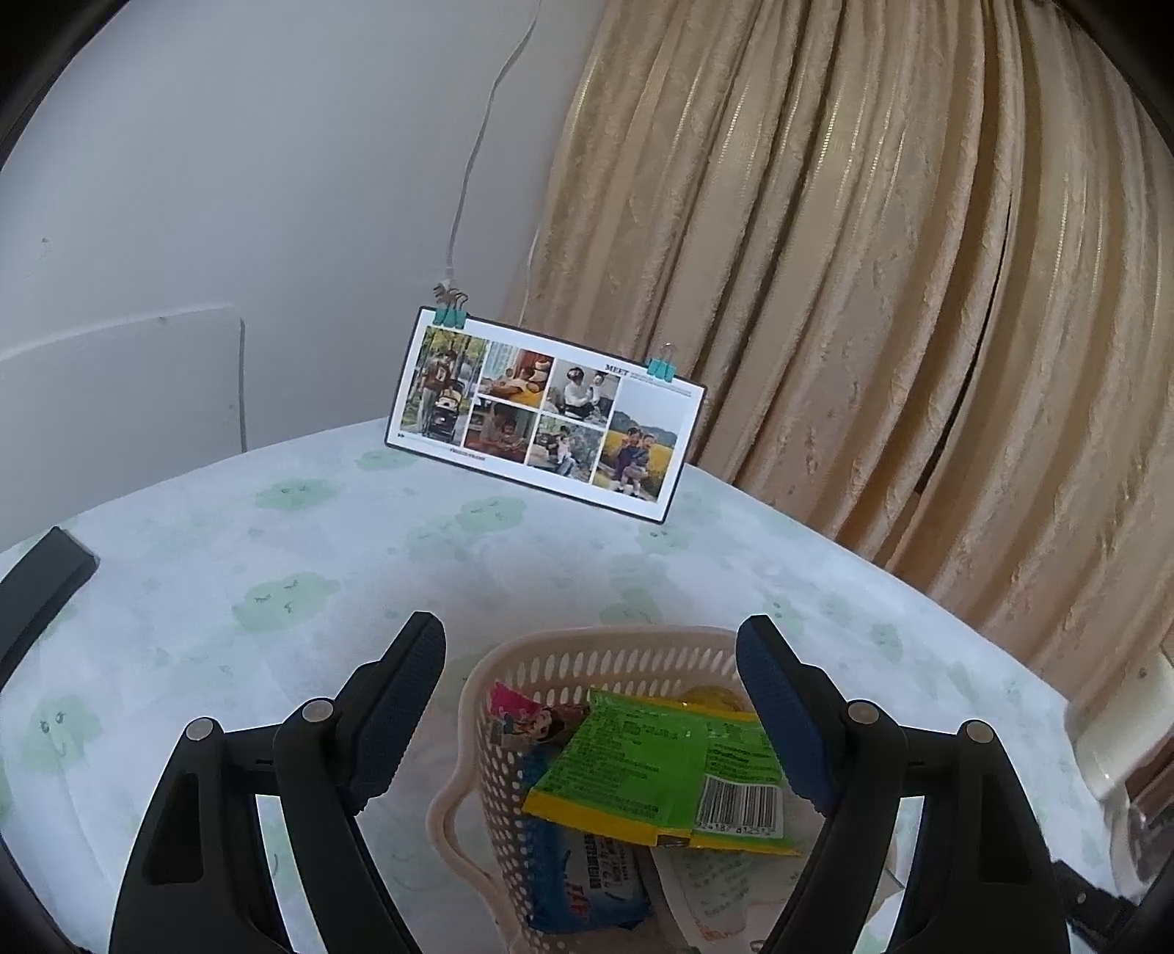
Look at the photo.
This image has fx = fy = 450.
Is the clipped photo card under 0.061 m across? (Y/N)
N

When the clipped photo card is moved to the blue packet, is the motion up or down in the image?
down

